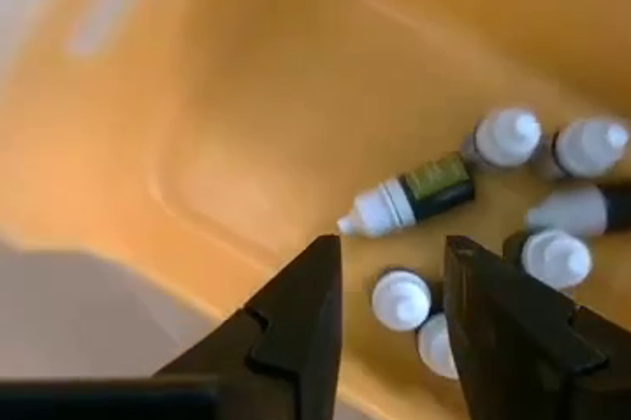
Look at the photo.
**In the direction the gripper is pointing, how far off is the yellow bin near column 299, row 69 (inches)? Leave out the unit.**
4.7

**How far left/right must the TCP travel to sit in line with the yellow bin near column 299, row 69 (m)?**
left: 0.027

